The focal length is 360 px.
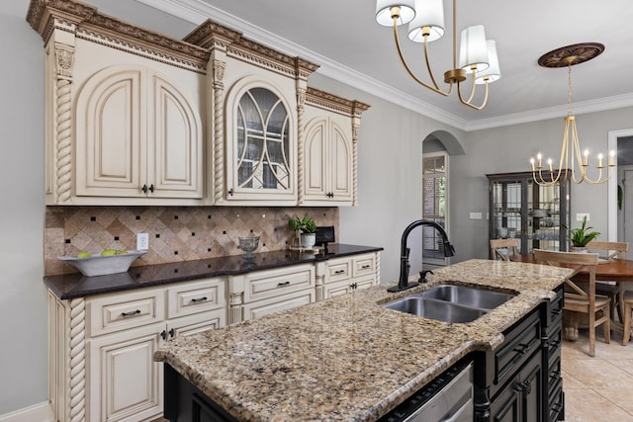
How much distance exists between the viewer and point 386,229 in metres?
4.52

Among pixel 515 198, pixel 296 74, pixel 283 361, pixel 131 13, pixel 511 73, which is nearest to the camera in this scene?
pixel 283 361

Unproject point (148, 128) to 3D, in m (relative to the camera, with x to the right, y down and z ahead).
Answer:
(-1.01, -0.50, 2.16)

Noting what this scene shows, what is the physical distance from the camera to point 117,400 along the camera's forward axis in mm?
1830

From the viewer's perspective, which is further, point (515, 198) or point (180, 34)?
point (515, 198)

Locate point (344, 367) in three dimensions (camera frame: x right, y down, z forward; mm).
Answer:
(71, 391, 895)

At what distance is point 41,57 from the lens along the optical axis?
2082 millimetres

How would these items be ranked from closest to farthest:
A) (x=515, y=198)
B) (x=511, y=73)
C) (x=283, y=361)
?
(x=283, y=361) < (x=511, y=73) < (x=515, y=198)

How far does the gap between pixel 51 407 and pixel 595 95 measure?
6.46 m

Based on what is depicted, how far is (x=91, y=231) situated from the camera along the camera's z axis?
87.0 inches

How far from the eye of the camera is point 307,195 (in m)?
3.09

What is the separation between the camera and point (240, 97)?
2539 millimetres

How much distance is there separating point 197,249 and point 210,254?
12 centimetres

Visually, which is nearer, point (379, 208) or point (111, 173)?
point (111, 173)

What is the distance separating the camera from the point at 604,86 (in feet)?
14.4

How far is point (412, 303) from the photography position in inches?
66.4

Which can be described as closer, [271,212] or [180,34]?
[180,34]

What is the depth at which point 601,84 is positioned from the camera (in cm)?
433

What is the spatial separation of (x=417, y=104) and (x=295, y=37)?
7.90 ft

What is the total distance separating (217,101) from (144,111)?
464 millimetres

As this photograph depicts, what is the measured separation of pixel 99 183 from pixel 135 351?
0.93 m

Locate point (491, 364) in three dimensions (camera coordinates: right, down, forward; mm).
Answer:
(568, 499, 1164)

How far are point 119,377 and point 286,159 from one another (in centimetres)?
181
